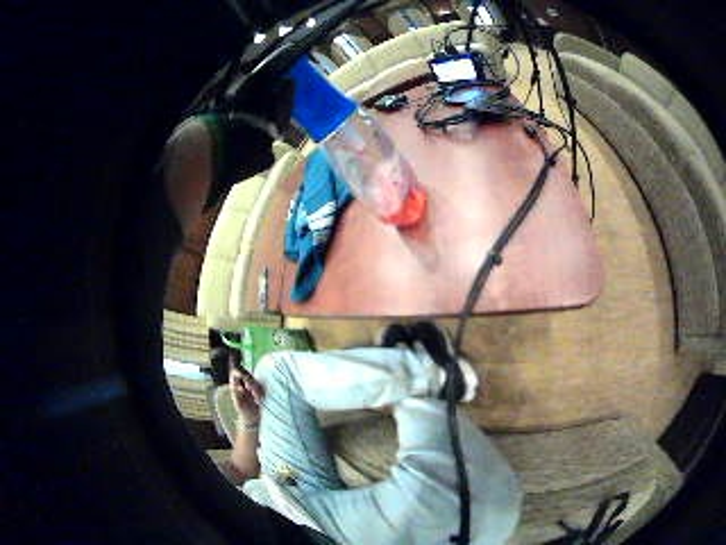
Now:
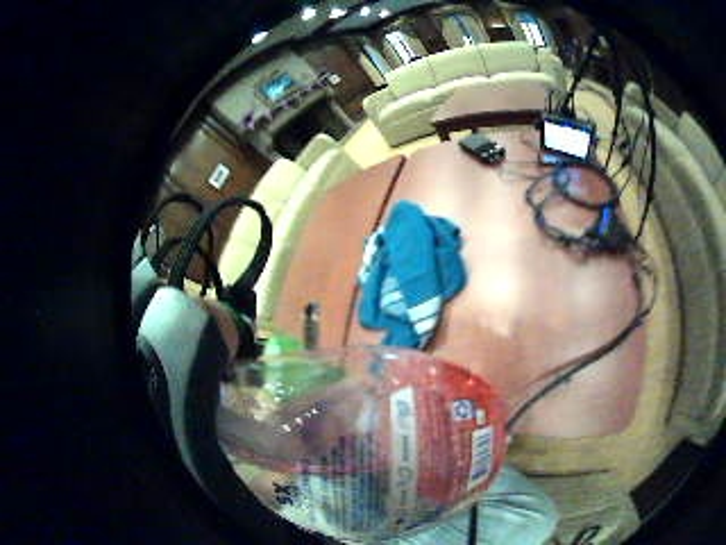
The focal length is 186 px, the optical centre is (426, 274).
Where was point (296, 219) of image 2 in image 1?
[257, 221]
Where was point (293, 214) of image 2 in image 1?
[256, 218]
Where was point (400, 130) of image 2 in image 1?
hidden
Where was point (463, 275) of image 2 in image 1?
hidden
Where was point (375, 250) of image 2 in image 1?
[297, 195]
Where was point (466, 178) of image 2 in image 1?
[372, 126]
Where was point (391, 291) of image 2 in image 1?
[300, 213]
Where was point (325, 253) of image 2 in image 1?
[275, 225]
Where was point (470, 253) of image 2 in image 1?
hidden
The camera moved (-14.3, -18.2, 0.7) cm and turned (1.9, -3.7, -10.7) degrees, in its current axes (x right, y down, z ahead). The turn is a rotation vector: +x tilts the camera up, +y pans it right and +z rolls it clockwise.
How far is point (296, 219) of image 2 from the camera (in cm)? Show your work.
Match in image 1: (257, 221)
Lens distortion: too large to triangulate
Depth by eye ≈ 91.2 cm
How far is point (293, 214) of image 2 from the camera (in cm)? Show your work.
Match in image 1: (256, 218)
Lens distortion: too large to triangulate
Depth by eye ≈ 89.3 cm
